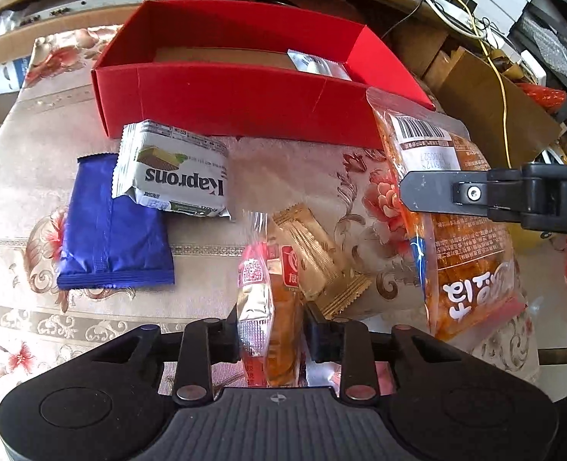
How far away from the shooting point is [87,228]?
149 millimetres

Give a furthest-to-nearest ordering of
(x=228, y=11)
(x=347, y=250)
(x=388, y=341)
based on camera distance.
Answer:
1. (x=228, y=11)
2. (x=347, y=250)
3. (x=388, y=341)

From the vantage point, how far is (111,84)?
15.4 centimetres

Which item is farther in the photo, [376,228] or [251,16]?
[251,16]

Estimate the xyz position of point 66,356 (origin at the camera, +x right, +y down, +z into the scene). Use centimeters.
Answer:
(-12.8, 7.3, 12.0)

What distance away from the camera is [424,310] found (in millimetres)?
199

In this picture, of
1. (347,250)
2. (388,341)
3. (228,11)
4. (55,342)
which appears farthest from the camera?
(228,11)

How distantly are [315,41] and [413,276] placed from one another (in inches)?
12.23

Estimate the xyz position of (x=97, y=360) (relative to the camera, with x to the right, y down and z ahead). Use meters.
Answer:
(-0.055, 0.038, 0.066)

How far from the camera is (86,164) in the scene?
0.547 feet

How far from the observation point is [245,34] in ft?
0.961

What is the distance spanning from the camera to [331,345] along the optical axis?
96mm

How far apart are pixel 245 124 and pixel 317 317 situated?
167 millimetres

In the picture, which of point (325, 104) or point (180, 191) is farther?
point (325, 104)

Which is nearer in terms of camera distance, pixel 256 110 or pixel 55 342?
pixel 55 342

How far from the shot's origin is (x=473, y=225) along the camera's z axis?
117mm

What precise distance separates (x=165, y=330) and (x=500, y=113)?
65.5cm

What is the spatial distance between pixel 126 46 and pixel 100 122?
0.074m

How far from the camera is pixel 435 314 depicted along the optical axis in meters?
0.111

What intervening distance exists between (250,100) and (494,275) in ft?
0.637

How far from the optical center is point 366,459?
3.8cm

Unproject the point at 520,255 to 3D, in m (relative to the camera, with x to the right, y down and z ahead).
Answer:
(0.304, 0.028, 0.272)

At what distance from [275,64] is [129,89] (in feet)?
0.653
